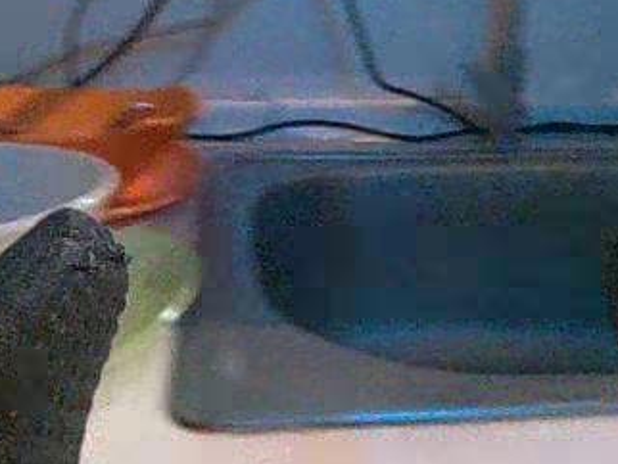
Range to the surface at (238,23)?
Approximately 670 mm
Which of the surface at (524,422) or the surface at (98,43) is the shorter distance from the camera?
The surface at (524,422)
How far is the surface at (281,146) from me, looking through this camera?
Approximately 675 mm
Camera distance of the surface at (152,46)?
Approximately 668 mm
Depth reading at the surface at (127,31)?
Approximately 656 mm
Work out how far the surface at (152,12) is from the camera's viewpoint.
Approximately 651 mm
